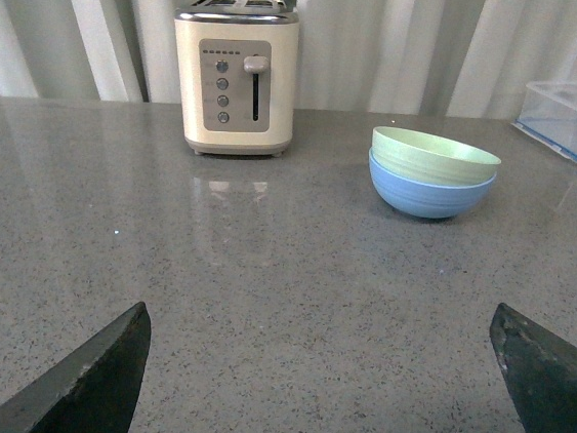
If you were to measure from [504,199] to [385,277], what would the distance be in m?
0.245

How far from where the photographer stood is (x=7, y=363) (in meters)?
0.262

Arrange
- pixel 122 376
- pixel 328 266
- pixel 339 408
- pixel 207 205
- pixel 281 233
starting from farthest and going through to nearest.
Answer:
pixel 207 205 → pixel 281 233 → pixel 328 266 → pixel 339 408 → pixel 122 376

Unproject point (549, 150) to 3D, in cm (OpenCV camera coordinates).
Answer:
(42.3, -10.7, 67.2)

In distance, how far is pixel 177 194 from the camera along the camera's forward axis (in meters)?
0.481

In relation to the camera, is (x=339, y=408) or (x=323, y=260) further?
(x=323, y=260)

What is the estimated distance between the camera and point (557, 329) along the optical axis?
0.319 metres

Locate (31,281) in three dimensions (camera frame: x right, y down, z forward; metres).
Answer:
(-0.217, 0.055, 0.335)

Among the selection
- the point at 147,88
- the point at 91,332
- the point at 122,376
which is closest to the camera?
the point at 122,376

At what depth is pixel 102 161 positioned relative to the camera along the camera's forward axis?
1.829 feet

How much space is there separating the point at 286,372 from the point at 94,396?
0.211 m

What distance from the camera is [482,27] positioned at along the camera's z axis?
71.5cm

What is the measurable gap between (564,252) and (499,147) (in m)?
0.308

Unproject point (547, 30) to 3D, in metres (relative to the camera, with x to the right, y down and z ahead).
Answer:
(0.448, -0.321, 0.725)

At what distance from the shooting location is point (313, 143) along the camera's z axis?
0.647m

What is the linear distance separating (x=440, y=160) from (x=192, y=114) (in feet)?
1.024

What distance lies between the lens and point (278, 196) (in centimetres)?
48.6

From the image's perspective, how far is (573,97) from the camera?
0.766 m

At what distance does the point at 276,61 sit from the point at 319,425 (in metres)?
0.406

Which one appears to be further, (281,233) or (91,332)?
(281,233)

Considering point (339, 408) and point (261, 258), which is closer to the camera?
point (339, 408)

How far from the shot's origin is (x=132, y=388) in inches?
3.45

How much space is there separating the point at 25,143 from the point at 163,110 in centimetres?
24.6
